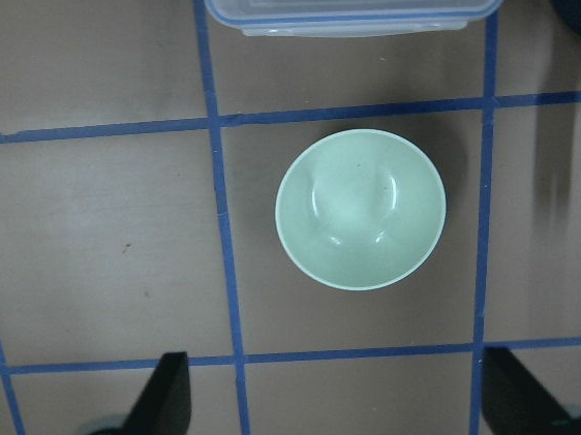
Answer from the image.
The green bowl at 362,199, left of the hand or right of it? Right.
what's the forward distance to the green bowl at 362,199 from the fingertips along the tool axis It's 10.8 inches.
